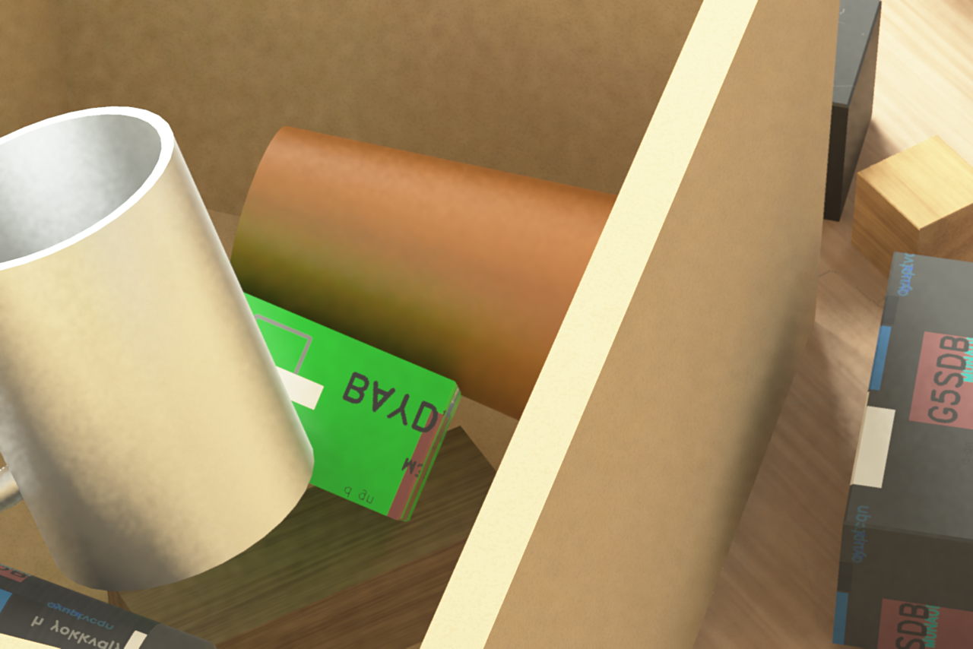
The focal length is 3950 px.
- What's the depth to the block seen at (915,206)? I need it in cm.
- Approximately 124.5 centimetres.
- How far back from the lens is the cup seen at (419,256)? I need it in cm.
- Estimated at 110.5 centimetres.
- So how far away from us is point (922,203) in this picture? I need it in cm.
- Its depth is about 124.6 centimetres.
